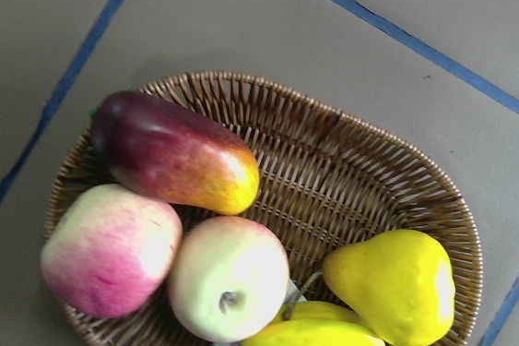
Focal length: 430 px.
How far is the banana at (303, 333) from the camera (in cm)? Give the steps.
Real size ≈ 7.8 cm
Edges: (257, 333), (373, 333)
Size in pixels = 373 − 257 = 116 px
Depth = focal length × real size / size in pixels = 430 × 7.8 / 116 = 28.9 cm
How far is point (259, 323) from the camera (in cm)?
26.9
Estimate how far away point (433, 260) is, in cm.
28.2
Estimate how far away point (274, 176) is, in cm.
32.9
